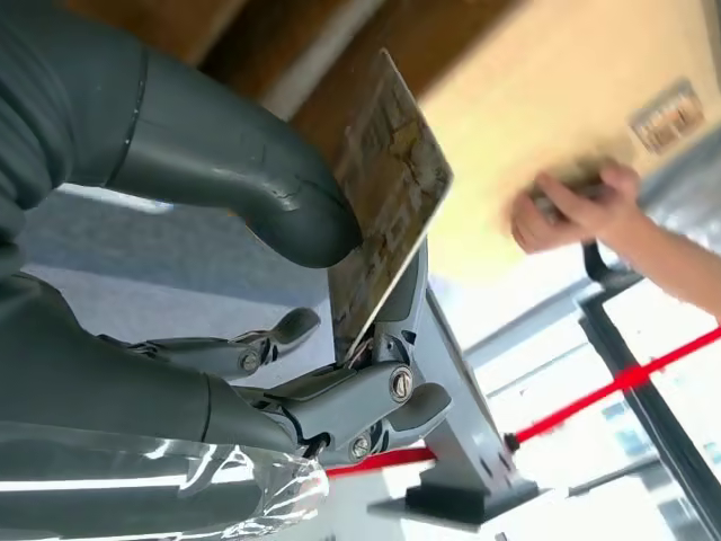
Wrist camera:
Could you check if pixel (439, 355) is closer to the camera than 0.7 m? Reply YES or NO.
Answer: NO.
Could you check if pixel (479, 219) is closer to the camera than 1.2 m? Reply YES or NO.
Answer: YES.
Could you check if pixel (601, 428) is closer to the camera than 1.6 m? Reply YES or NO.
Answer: NO.
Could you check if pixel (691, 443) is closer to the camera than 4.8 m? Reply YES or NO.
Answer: YES.
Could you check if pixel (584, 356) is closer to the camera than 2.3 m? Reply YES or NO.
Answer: NO.
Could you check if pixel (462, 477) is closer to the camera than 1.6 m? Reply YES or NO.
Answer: YES.
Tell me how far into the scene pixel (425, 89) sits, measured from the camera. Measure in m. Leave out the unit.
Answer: 0.36
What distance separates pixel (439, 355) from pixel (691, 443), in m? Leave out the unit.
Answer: 2.72
